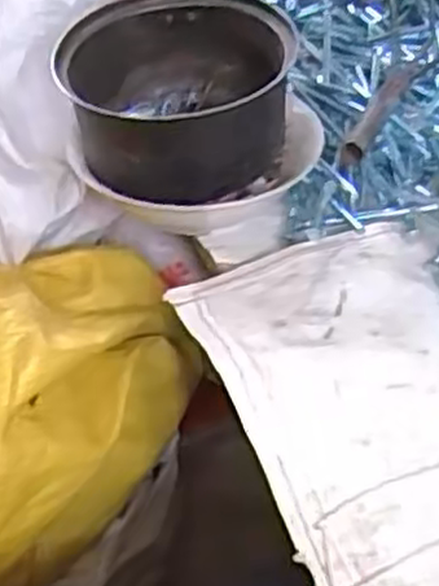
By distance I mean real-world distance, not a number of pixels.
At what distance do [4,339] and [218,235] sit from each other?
195 millimetres

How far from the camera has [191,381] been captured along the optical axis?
713mm

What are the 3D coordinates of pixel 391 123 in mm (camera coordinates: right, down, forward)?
(138, -136, 700)

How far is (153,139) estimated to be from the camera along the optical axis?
57.0cm

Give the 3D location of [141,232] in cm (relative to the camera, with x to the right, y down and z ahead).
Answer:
(-6.9, -5.4, 77.2)

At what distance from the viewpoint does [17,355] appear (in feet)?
1.83

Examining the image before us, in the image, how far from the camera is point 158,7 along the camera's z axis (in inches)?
26.51

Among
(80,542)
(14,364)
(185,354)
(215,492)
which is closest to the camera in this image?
(14,364)

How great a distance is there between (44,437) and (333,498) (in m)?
0.19

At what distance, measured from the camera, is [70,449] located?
0.56 metres

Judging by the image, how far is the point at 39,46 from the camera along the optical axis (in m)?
0.73

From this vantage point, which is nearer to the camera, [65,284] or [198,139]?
[198,139]

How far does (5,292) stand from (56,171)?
15.4 centimetres

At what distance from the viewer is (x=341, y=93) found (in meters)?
0.73

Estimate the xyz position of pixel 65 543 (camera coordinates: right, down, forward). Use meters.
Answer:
(-0.109, 0.176, 0.630)

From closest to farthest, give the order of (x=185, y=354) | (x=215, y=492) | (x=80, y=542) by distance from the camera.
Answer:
(x=80, y=542)
(x=185, y=354)
(x=215, y=492)

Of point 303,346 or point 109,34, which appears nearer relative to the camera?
point 303,346

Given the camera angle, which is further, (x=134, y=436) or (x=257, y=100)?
(x=134, y=436)

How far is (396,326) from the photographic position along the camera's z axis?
573 mm

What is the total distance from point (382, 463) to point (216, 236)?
9.75 inches

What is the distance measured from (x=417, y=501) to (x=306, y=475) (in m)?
0.06

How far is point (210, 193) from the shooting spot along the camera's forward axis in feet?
2.01

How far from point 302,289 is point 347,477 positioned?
159mm
